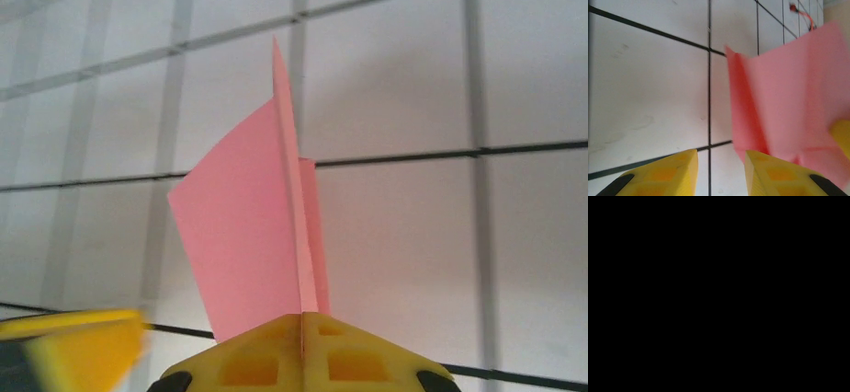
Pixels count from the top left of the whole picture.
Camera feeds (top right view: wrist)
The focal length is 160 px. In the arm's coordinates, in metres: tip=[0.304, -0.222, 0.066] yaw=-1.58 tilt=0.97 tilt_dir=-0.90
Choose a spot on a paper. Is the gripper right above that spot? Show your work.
Paper: at (784, 94)
Spot straight below the gripper: (668, 144)
Offset right in the picture ≈ 0.073 m
Offset up in the picture ≈ 0.043 m
Picture right, in the arm's axes = (cos(yaw), sin(yaw)) = (cos(-1.58), sin(-1.58)) = (-0.009, -1.000)
Picture up, in the arm's axes = (-sin(yaw), cos(yaw)) = (1.000, -0.009)
Move = offset right × picture right + offset up × picture up = 0.073 × (-0.009, -1.000) + 0.043 × (1.000, -0.009) = (0.042, -0.073) m
Goal = tip + move = (0.304, -0.222) + (0.042, -0.073) = (0.346, -0.295) m
Length of the move = √(0.042² + (-0.073)²) = 0.084 m
Lined up (within 0.02 m)? 0.084 ≥ 0.02, so no
